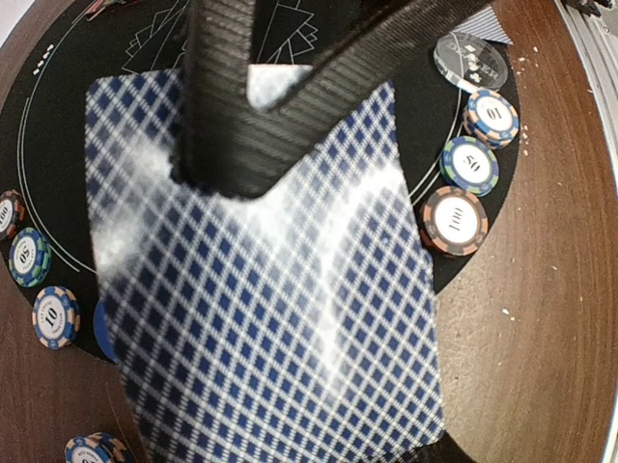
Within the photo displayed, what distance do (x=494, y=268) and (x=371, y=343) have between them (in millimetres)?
152

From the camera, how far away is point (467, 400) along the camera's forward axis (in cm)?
16.1

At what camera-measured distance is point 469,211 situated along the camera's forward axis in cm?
16.9

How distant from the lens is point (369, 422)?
0.060 m

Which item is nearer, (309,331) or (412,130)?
(309,331)

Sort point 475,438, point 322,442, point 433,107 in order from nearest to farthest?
1. point 322,442
2. point 475,438
3. point 433,107

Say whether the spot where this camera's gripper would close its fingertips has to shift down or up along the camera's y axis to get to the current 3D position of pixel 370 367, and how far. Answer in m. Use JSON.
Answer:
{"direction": "up", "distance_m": 0.028}

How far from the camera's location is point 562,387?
0.161 meters

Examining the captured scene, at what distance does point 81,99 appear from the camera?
0.661ft

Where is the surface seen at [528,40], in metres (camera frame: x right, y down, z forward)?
(0.203, -0.193, 0.226)

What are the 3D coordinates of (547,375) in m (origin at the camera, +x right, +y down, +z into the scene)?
(0.150, 0.088, 0.163)

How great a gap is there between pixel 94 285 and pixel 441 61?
28.4cm

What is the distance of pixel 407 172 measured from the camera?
0.616 feet

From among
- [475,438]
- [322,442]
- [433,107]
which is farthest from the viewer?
[433,107]

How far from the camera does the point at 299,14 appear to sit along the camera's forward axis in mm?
218

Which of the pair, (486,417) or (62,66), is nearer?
(486,417)

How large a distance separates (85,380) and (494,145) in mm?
307

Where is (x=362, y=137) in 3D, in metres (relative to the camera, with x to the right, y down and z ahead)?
(0.009, -0.021, 0.063)

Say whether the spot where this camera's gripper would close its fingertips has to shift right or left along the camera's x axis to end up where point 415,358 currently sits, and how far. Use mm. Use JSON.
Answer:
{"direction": "right", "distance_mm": 19}

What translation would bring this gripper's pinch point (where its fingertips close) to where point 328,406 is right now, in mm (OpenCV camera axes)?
(1, -20, -34)

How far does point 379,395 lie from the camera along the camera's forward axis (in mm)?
61

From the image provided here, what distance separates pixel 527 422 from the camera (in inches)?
6.16

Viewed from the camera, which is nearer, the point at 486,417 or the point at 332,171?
the point at 332,171

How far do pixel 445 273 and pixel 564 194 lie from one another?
4.81 inches

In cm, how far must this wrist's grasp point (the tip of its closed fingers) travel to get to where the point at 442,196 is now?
12.9

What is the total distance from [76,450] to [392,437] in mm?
194

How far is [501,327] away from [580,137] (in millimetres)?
181
